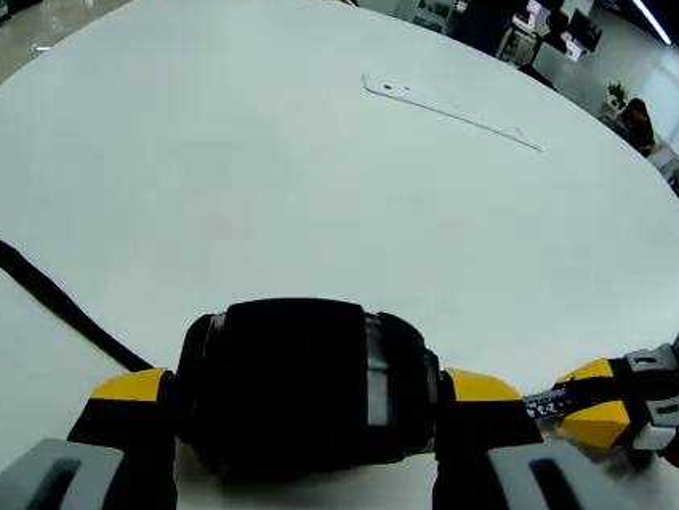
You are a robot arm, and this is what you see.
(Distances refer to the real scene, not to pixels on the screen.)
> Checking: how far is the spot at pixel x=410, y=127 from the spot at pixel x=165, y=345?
~312 mm
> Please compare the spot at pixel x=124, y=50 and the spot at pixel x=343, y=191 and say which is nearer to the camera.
the spot at pixel x=343, y=191
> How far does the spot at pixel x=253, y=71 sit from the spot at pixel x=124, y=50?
~180 mm
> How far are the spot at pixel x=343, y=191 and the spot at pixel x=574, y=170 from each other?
~451 mm
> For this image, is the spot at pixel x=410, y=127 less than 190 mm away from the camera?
no
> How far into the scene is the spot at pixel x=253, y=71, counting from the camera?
~327 mm
